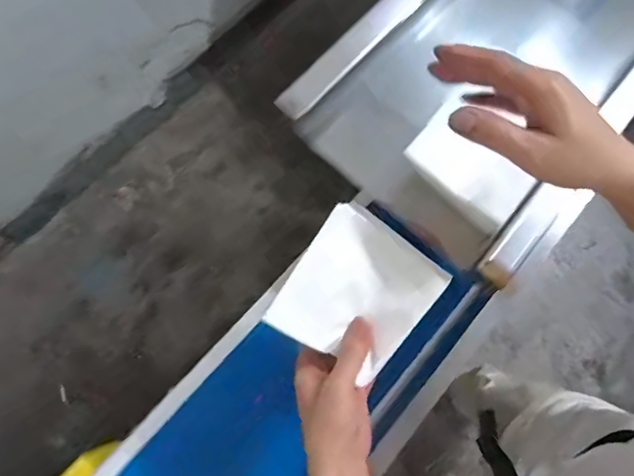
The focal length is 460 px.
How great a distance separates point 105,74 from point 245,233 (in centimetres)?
69.3

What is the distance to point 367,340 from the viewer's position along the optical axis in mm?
414

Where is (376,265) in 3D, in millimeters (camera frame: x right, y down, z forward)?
(53, 23, 399)

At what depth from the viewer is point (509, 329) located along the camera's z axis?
142.4cm

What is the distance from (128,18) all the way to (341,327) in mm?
1561

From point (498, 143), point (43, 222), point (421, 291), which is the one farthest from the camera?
point (43, 222)

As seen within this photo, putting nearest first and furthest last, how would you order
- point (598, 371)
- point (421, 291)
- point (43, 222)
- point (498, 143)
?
point (498, 143), point (421, 291), point (598, 371), point (43, 222)

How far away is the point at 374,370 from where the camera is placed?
40.0 centimetres

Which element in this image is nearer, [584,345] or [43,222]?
[584,345]

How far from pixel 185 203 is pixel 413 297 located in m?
1.380

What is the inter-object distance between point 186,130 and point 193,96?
0.117m

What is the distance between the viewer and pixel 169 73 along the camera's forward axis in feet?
5.107

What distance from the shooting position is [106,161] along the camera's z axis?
1.586 meters

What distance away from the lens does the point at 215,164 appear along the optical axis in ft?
5.437

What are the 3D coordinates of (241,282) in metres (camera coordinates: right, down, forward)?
(-0.257, 0.154, 1.730)

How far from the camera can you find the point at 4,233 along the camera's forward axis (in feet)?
4.891

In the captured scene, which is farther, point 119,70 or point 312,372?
point 119,70

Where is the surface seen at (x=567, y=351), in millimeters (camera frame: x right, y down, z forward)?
(759, 343, 1347)

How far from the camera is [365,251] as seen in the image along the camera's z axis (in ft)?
1.304

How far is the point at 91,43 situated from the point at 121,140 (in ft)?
1.092

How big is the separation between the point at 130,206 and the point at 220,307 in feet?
1.527

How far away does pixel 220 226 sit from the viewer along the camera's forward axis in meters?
1.701

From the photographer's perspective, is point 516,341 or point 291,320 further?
point 516,341
